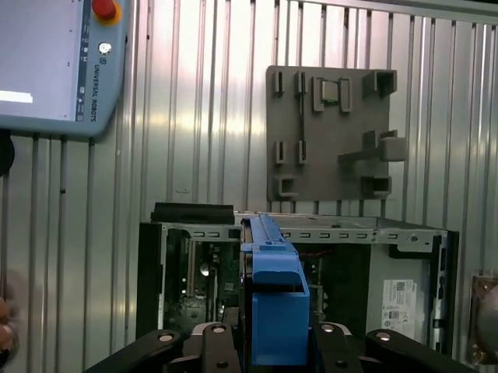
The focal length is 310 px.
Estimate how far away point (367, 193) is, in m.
0.512
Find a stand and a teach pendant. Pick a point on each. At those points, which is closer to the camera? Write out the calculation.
Stand: pixel (327, 132), depth: about 50.7 cm
Teach pendant: pixel (47, 62), depth: about 43.3 cm
Compare the depths: 43.3 < 50.7
Closer: teach pendant
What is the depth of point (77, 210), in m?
0.474
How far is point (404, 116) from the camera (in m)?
0.533
